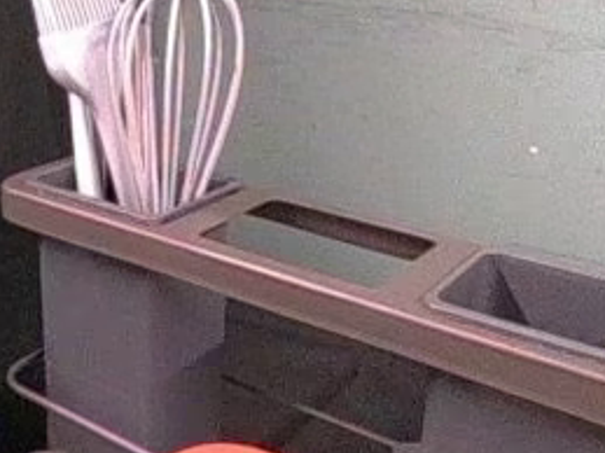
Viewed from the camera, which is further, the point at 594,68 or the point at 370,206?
the point at 370,206

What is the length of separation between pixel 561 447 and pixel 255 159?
28.94 inches

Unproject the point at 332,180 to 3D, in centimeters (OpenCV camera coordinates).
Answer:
(2.8, -4.6, 92.6)

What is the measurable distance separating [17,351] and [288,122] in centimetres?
46.3

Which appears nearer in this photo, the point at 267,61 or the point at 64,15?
the point at 64,15

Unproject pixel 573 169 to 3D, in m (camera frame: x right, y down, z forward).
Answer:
(0.225, -0.050, 0.813)

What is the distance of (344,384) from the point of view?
54.4 cm

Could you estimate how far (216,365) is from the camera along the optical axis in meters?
0.35

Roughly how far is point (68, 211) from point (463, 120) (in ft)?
1.93

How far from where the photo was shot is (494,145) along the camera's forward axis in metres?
0.84

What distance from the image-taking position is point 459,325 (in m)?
0.24

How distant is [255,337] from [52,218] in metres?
0.28

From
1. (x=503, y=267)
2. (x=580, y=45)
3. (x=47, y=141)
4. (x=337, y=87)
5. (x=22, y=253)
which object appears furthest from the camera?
(x=47, y=141)

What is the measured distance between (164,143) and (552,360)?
0.15 meters

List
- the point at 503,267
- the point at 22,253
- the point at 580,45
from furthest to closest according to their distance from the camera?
the point at 580,45
the point at 22,253
the point at 503,267

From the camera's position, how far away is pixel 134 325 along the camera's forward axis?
315 mm

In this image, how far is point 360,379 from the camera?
0.55 meters

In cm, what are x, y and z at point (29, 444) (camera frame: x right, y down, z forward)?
(-13.4, 10.8, 44.8)

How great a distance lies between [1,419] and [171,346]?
0.19 m

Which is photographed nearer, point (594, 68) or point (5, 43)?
point (594, 68)

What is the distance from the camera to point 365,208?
0.92m

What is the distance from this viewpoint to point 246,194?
326 millimetres

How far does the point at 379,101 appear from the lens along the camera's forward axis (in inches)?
34.44
